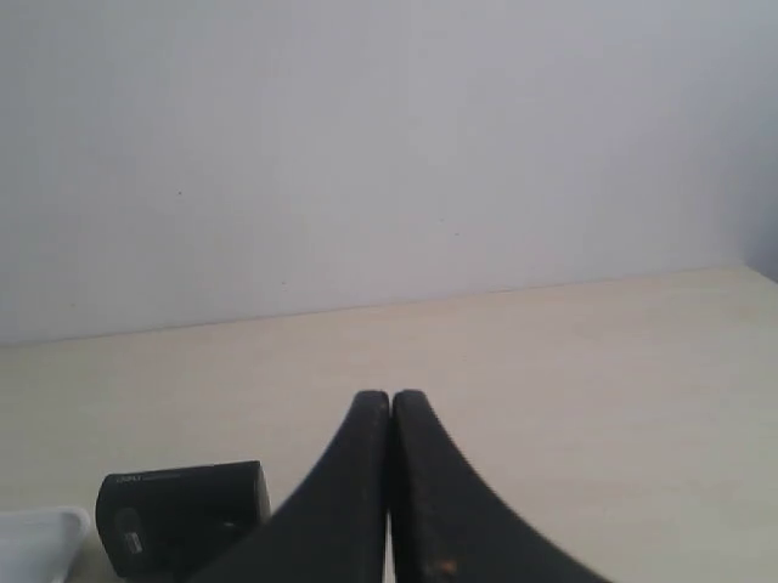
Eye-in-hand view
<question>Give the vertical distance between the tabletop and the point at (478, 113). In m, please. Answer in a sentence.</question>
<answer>It's 0.211 m up.</answer>
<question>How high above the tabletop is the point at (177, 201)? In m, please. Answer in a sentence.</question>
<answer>Its height is 0.152 m.</answer>
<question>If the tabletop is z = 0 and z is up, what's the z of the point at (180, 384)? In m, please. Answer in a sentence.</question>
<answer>It's 0.000 m up.</answer>
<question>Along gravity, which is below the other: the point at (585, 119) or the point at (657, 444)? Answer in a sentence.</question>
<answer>The point at (657, 444) is lower.</answer>
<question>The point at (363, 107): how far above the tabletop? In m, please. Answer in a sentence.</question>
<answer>It's 0.231 m up.</answer>
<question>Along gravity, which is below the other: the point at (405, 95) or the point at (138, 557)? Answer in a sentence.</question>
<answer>It's the point at (138, 557).</answer>
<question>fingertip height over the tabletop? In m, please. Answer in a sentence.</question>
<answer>The tips are 0.224 m up.</answer>
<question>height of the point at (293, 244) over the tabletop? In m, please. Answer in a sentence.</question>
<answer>Its height is 0.089 m.</answer>
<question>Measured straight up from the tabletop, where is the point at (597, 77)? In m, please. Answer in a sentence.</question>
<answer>Its height is 0.234 m.</answer>
